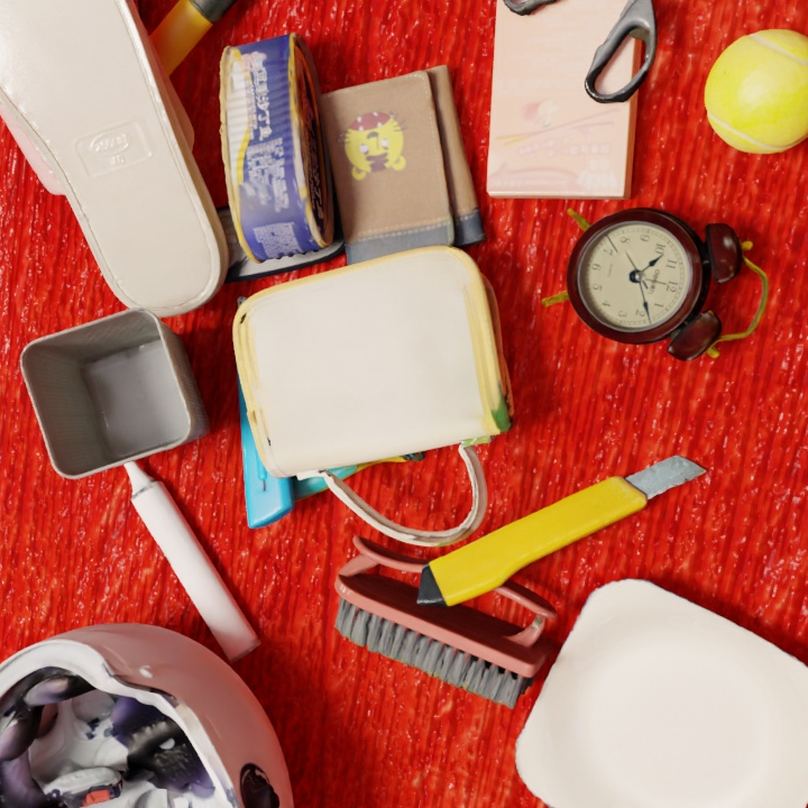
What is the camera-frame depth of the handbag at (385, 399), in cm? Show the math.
Edges: (420, 248), (420, 546)
True size parallel to the image plane ≈ 18.8 cm
Apparent size = 546 − 248 = 298 px
Focal length ≈ 1030 px
Depth = focal length × true size ÷ apparent size = 1030 × 18.8 ÷ 298 = 65.0 cm
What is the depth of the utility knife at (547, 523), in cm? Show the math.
Edges: (417, 596), (694, 463)
True size parallel to the image plane ≈ 18.8 cm
Apparent size = √((694 − 417)² + (596 − 463)²) = 307 px
Depth = focal length × true size ÷ apparent size = 1030 × 18.8 ÷ 307 = 63.1 cm
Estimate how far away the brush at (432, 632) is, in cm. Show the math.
Edges: (338, 575), (547, 660)
True size parallel to the image plane ≈ 14.5 cm
Apparent size = √((547 − 338)² + (660 − 575)²) = 226 px
Depth = focal length × true size ÷ apparent size = 1030 × 14.5 ÷ 226 = 66.1 cm
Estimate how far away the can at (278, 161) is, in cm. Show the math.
Edges: (258, 41), (289, 256)
True size parallel to the image plane ≈ 13.7 cm
Apparent size = √((289 − 258)² + (256 − 41)²) = 217 px
Depth = focal length × true size ÷ apparent size = 1030 × 13.7 ÷ 217 = 65.0 cm
